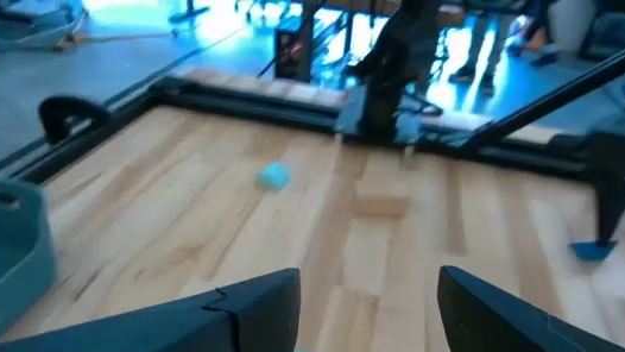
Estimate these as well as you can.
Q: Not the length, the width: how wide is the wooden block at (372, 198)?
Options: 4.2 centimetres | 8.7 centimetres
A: 4.2 centimetres
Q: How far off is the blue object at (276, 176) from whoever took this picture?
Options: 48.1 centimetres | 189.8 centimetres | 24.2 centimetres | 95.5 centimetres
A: 48.1 centimetres
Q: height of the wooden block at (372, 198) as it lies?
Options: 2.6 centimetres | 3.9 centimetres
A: 2.6 centimetres
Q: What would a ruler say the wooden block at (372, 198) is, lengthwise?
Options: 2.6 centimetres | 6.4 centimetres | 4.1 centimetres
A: 6.4 centimetres
